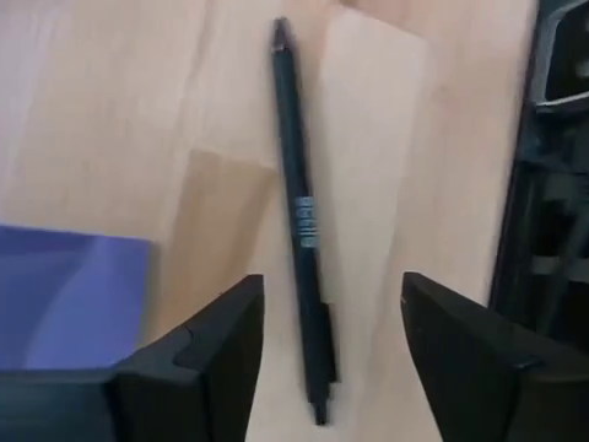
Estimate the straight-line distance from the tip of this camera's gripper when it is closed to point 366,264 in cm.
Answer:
4.7

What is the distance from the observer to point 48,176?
0.124 m

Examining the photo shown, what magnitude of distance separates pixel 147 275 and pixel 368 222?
82 mm

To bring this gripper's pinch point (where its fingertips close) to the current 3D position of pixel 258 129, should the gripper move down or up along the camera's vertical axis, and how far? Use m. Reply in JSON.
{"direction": "up", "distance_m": 0.053}

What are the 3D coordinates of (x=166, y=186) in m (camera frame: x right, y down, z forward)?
(-0.043, -0.012, 0.133)

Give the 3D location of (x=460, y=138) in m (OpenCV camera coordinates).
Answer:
(0.071, -0.035, 0.167)

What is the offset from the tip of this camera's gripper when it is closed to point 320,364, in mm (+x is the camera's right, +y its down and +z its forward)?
(-3, 32, 34)

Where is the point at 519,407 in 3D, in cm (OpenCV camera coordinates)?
(3.4, 2.8, 5.9)

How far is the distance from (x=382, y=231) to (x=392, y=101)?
0.171 ft

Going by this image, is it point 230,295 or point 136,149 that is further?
point 136,149

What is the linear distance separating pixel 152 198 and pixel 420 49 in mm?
121

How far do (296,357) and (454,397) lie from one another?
0.075 metres

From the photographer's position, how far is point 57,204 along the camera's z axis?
0.407 feet

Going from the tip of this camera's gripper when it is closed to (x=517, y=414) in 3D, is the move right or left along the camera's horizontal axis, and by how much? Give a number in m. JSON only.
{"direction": "right", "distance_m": 0.021}

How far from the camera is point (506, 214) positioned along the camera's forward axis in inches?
6.79

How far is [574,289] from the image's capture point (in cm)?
15.9

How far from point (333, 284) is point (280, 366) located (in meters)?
0.035

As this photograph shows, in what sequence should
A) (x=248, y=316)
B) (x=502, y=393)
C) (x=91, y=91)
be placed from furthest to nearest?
1. (x=91, y=91)
2. (x=248, y=316)
3. (x=502, y=393)

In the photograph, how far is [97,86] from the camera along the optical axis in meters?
0.128

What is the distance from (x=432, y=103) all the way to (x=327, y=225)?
69 mm

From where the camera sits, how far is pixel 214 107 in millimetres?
138

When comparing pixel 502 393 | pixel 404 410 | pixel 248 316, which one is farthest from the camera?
pixel 404 410

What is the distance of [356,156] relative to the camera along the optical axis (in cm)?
15.3

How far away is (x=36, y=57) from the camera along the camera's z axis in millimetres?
124

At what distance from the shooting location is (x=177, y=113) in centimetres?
13.5

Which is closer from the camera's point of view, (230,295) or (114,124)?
(230,295)

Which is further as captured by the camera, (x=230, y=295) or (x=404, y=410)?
(x=404, y=410)
